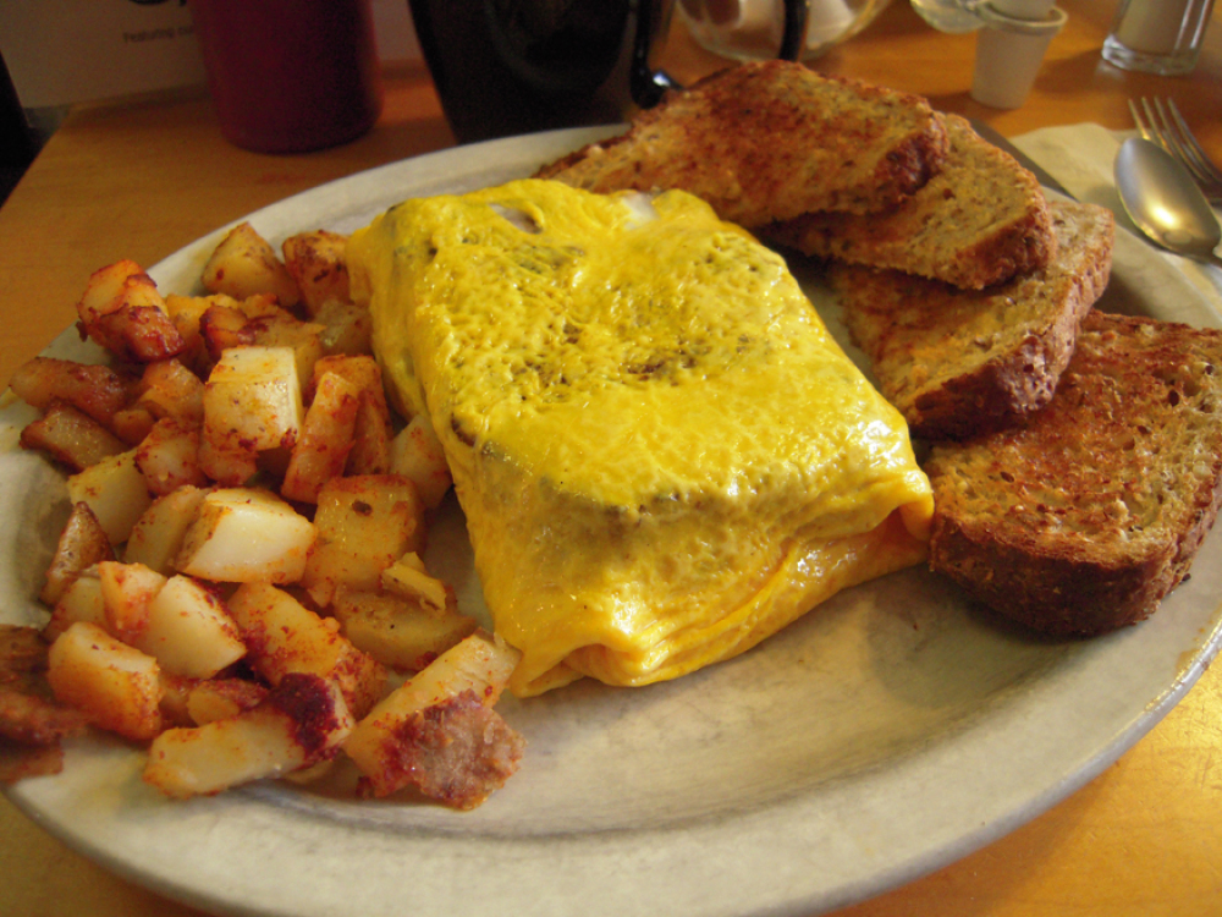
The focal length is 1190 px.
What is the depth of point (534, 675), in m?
0.231
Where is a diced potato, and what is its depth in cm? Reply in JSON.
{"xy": [252, 740], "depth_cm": 20.9}
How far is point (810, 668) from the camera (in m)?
0.249
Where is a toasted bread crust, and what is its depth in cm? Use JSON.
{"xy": [777, 168], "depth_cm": 33.6}
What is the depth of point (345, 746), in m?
0.219
